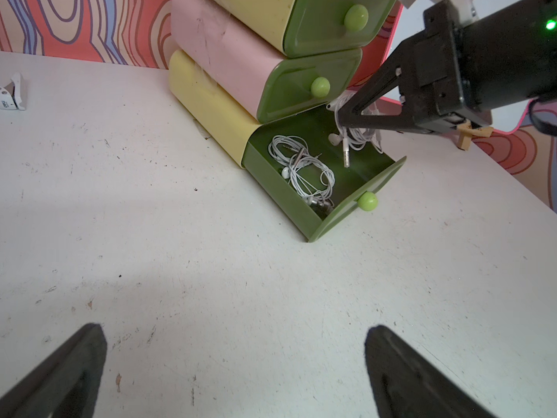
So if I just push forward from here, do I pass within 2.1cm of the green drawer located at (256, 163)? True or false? false
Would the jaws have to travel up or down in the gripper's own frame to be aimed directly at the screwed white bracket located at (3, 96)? You'd move up.
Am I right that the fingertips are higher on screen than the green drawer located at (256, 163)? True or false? False.
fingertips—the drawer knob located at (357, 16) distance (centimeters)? Around 30.1cm to the drawer knob located at (357, 16).
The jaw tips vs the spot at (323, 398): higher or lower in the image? In the image, the jaw tips appear higher than the spot at (323, 398).
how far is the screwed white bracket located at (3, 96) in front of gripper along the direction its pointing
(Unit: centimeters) I'd say 27.5cm.
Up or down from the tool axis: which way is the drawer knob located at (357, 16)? You'd move up.
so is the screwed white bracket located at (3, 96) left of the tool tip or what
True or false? true
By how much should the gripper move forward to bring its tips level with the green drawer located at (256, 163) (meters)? About 0.247m along the axis.
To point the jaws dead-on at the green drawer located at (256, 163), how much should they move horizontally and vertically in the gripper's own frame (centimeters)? You'd move 2.0cm to the right and 3.0cm down.
